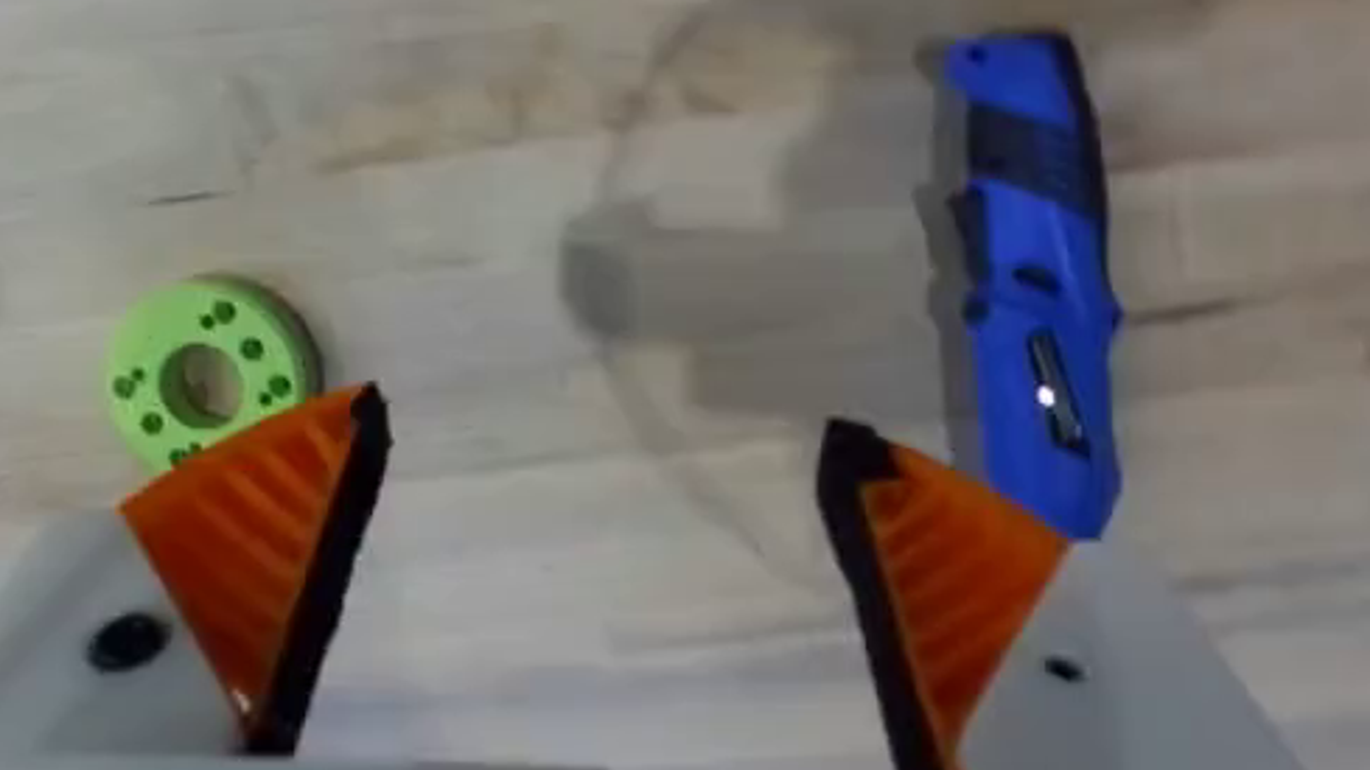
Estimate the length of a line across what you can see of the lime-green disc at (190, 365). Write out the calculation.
True size ≈ 8.9 cm
Endpoints: (111, 404), (295, 314)
Size in pixels = √((295 − 111)² + (404 − 314)²) = 205 px
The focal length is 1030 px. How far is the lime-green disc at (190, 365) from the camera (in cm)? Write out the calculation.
Depth = focal length × true size / size in pixels = 1030 × 8.9 / 205 = 44.7 cm
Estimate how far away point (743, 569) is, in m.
0.438
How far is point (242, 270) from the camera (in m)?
0.439
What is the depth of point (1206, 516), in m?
0.410
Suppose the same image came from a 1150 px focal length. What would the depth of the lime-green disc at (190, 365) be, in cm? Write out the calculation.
Depth = focal length × true size / size in pixels = 1150 × 8.9 / 205 = 49.9 cm
